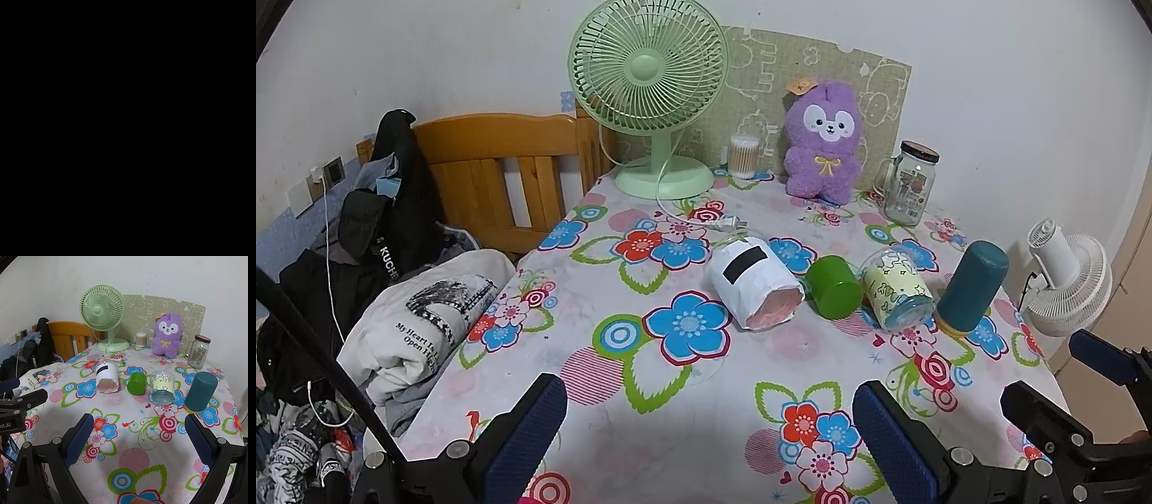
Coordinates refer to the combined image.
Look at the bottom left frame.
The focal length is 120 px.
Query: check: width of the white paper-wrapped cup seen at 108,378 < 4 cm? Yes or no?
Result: no
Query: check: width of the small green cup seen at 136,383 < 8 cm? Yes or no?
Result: yes
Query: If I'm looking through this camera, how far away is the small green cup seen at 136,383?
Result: 32.2 cm
